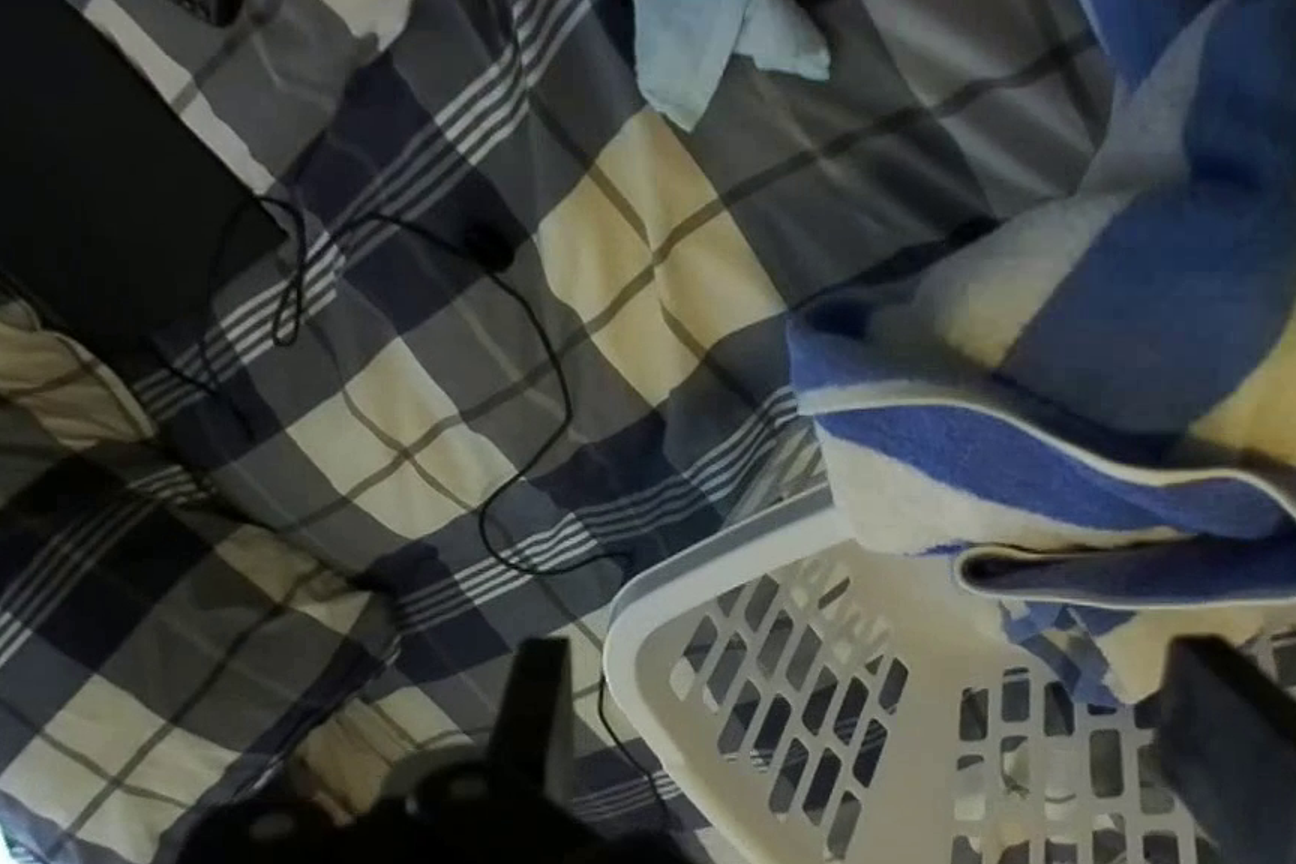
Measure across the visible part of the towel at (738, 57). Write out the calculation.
True span ≈ 10.8 cm
Edge pixels: (635, 57), (828, 57)
Apparent span = 828 − 635 = 193 px
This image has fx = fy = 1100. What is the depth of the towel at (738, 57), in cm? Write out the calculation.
Depth = focal length × true span ÷ apparent span = 1100 × 10.8 ÷ 193 = 61.6 cm
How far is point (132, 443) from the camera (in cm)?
96.3
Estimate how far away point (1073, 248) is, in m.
0.402
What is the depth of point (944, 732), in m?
0.859
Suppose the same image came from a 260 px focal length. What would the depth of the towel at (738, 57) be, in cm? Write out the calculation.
Depth = focal length × true span ÷ apparent span = 260 × 10.8 ÷ 193 = 14.5 cm
